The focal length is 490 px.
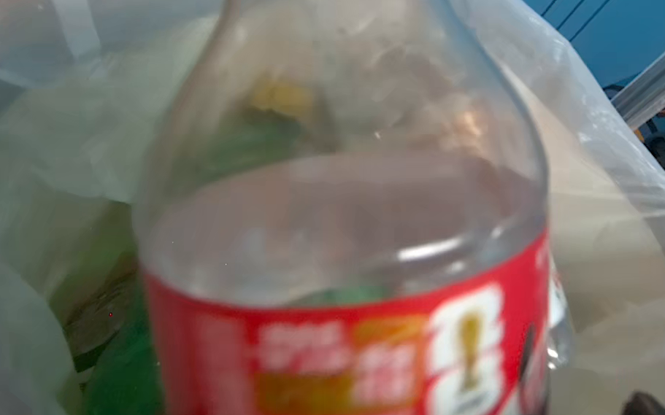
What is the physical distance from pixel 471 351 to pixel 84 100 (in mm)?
153

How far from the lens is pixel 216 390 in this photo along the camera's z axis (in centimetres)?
7.5

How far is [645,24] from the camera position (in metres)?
0.55

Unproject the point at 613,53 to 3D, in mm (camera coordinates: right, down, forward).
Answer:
(379, -193, 592)

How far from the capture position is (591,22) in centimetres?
53.5

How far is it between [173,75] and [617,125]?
201 mm

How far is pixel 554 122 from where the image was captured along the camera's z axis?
0.23 meters

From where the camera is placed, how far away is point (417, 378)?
68mm

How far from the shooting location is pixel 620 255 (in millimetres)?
233

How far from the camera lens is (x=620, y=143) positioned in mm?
218

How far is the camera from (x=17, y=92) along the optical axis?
0.15 metres

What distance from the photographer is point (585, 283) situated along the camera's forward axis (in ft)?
0.82

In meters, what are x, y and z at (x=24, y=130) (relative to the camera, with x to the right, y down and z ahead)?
(-0.087, -0.022, 0.157)

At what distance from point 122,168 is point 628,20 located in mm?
587

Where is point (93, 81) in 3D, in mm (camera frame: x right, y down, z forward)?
(-75, -39, 170)
